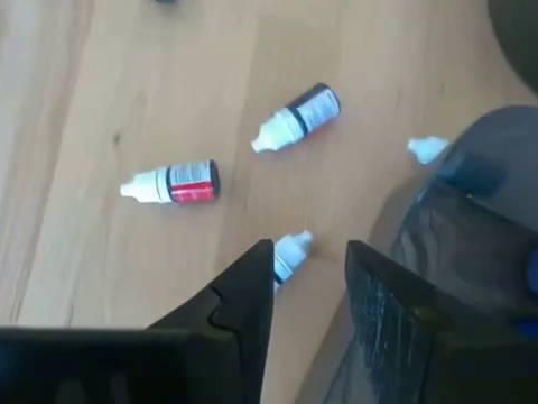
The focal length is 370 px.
In the camera frame, which vertical direction should the end effector take to move toward the dark bottle seen at x=299, y=115: up or down? -> Up
Looking at this image, which object is closer to the gripper's fingertips: the red bottle seen at x=175, y=183 or the white-tipped bottle seen at x=291, y=249? -> The white-tipped bottle
Given that the red bottle seen at x=175, y=183 won't move, must the dark bottle seen at x=299, y=115 go left or right to reach it? -> Left
